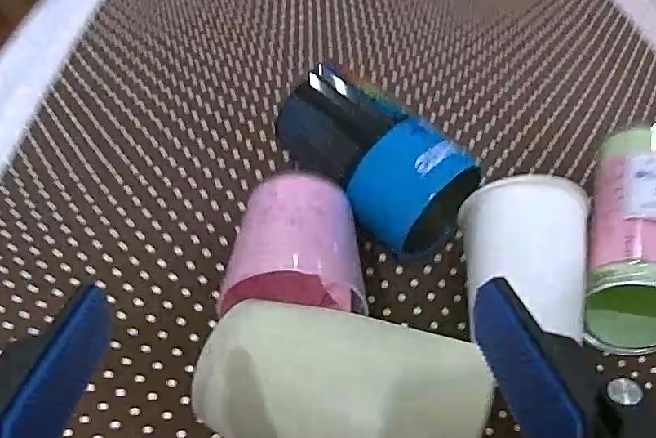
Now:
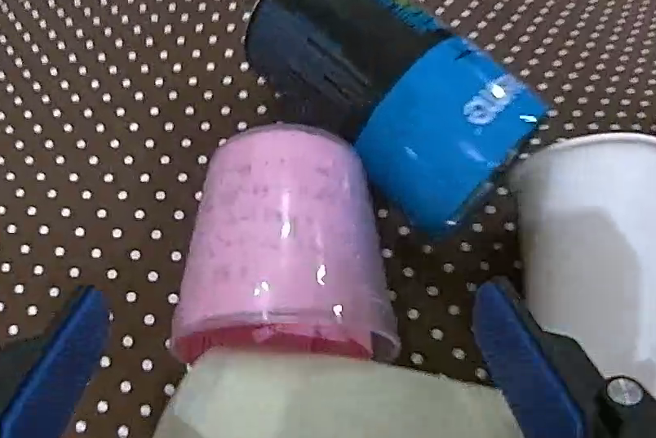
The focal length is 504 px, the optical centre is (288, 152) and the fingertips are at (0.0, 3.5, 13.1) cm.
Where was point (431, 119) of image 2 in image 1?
[393, 170]
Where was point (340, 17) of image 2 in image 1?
[337, 107]
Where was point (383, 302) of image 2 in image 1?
[360, 294]
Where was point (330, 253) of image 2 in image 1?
[325, 260]
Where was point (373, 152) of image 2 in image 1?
[356, 192]
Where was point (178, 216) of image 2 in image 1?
[222, 241]
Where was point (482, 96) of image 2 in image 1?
[425, 155]
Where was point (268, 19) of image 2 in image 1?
[291, 109]
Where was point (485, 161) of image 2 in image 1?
[426, 197]
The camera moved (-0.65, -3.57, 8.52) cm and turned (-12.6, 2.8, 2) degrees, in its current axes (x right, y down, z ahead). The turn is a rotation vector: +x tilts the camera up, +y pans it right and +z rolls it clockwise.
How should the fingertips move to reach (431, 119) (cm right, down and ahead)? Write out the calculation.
Match in image 1: (393, 170)
Lens distortion: small
With the camera's turn undone = (393, 170) rotated by (12.6, -2.8, -2) degrees = (368, 55)
Disparity in y = 55 - 119 = -64 px
Pixels from centre = 55 - 152 = -97 px
Depth = (focal length × move down - pixels from centre × move ahead) / disparity = (504 × (-3.57) - (-97) × 8.52) / (-64) = (-1799.28 - (-826.44)) / (-64) = -972.84 / (-64) = 15.2 cm
Right of the camera = (x - centre x) × depth / focal length = (431 - 288) × 15.2 / 504 = 4.3 cm
Down from the camera = (y - centre y) × depth / focal length = (119 - 152) × 15.2 / 504 = -1.0 cm
From the fingertips = (right, down, depth) - fingertips = (4.3, -1.0, 15.2) - (0.0, 3.5, 13.1) = (4.3, -4.5, 2.1) cm
Between the fingers? no
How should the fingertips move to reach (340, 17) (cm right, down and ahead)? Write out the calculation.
Match in image 1: (337, 107)
Lens distortion: small
With the camera's turn undone = (337, 107) rotated by (12.6, -2.8, -2) degrees = (310, -10)
Disparity in x = 310 - 340 = -30 px
Pixels from centre = 310 - 288 = 22 px
Depth = (focal length × move right - pixels from centre × move ahead) / disparity = (504 × (-0.65) - 22 × 8.52) / (-30) = (-327.6 - 187.44) / (-30) = -515.04 / (-30) = 17.2 cm
Right of the camera = (x - centre x) × depth / focal length = (340 - 288) × 17.2 / 504 = 1.8 cm
Down from the camera = (y - centre y) × depth / focal length = (17 - 152) × 17.2 / 504 = -4.6 cm
From the fingertips = (right, down, depth) - fingertips = (1.8, -4.6, 17.2) - (0.0, 3.5, 13.1) = (1.8, -8.1, 4.1) cm
Between the fingers? no
